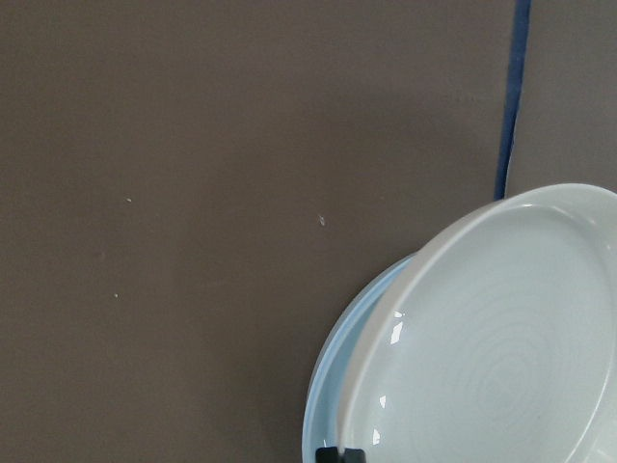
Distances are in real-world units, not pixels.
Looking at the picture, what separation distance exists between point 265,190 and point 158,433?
0.117 metres

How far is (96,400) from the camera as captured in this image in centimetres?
18.9

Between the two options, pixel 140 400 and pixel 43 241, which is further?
pixel 140 400

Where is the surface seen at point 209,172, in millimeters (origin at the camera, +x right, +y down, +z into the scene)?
(-41, -28, 189)

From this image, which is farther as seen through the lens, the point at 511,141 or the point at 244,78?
the point at 511,141

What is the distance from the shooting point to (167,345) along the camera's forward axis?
0.639 ft

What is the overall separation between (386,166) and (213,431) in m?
0.147

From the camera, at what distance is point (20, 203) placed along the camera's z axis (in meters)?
0.169

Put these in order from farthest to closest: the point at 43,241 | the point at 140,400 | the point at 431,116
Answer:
the point at 431,116 → the point at 140,400 → the point at 43,241

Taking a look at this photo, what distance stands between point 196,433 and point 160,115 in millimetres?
139

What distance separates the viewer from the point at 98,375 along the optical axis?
18.8cm

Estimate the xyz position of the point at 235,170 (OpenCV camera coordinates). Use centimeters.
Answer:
(-3.1, -3.0, 19.2)

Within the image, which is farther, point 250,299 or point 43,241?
point 250,299

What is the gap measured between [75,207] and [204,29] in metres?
0.086

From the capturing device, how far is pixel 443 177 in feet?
0.741

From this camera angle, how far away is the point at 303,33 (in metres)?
0.192

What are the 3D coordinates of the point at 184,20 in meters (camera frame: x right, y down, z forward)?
(-0.048, -0.085, 0.176)

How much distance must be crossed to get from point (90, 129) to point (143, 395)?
112 mm

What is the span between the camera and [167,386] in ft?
0.648

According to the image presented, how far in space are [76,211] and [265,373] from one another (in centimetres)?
10.7

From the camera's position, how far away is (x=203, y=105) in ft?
0.603

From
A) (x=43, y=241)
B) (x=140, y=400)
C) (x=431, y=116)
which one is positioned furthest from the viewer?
(x=431, y=116)

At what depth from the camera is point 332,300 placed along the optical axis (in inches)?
8.53
